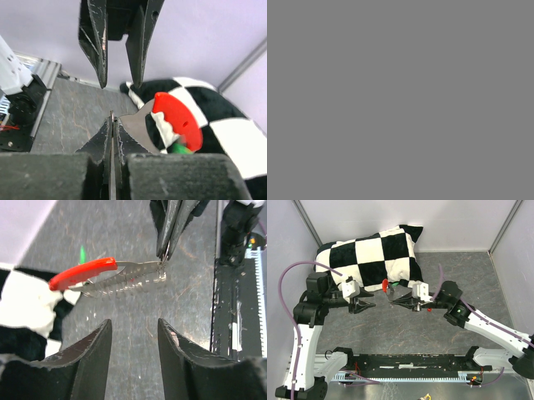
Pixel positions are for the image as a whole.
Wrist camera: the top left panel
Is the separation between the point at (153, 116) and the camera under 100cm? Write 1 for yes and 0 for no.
1
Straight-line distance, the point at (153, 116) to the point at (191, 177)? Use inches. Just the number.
24.0
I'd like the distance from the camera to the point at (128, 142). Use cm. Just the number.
9.2
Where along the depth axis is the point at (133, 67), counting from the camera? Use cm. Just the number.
22.9
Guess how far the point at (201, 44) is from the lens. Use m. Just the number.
0.728
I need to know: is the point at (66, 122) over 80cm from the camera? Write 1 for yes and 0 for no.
0
